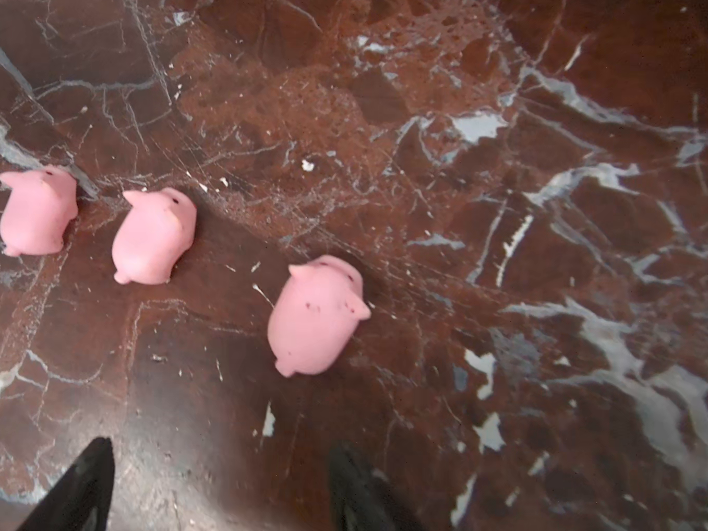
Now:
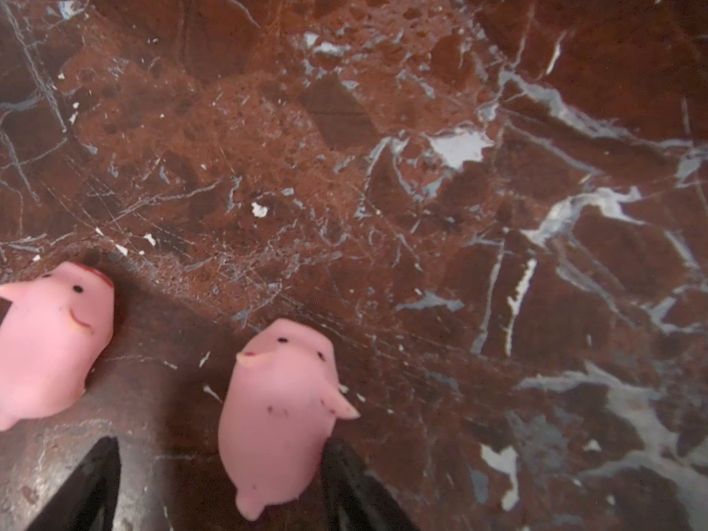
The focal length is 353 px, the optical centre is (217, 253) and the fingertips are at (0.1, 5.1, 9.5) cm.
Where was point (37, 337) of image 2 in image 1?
[147, 227]
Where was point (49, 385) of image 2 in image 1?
[152, 259]
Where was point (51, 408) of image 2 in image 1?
[152, 276]
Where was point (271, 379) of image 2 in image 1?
[311, 285]
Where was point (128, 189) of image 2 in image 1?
[212, 146]
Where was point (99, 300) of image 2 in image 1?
[188, 212]
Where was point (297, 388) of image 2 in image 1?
[329, 293]
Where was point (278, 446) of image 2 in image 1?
[311, 330]
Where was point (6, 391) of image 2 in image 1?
[124, 261]
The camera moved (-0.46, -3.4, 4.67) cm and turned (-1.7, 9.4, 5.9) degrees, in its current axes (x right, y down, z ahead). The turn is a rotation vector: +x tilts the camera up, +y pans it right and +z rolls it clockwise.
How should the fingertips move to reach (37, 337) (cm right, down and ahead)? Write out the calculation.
Same point in image 1: (147, 227)
Lens distortion: small
With the camera's turn undone = (147, 227) rotated by (1.7, -9.4, -5.9) degrees = (81, 226)
Disparity in y = 226 − 337 = -111 px
Pixels from centre = 226 − 253 = -27 px
Depth = (focal length × move down − pixels from centre × move ahead) / disparity = (353 × (-3.4) − (-27) × 4.67) / (-111) = (-1200.2 − (-126.09)) / (-111) = -1074.11 / (-111) = 9.7 cm
Right of the camera ≈ -4.9 cm
Down from the camera ≈ 2.1 cm
From the fingertips = (right, down, depth) − fingertips = (-4.9, 2.1, 9.7) − (0.1, 5.1, 9.5) = (-5.0, -3.0, 0.2) cm
Between the fingers? no
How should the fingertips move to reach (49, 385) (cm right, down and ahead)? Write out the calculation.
Same point in image 1: (152, 259)
Lens distortion: small
With the camera's turn undone = (152, 259) rotated by (1.7, -9.4, -5.9) degrees = (90, 259)
Disparity in y = 259 − 385 = -126 px
Pixels from centre = 259 − 253 = 6 px
Depth = (focal length × move down − pixels from centre × move ahead) / disparity = (353 × (-3.4) − 6 × 4.67) / (-126) = (-1200.2 − 28.02) / (-126) = -1228.22 / (-126) = 9.7 cm
Right of the camera ≈ -4.7 cm
Down from the camera ≈ 3.4 cm
From the fingertips = (right, down, depth) − fingertips = (-4.7, 3.4, 9.7) − (0.1, 5.1, 9.5) = (-4.8, -1.7, 0.2) cm
Between the fingers? maybe
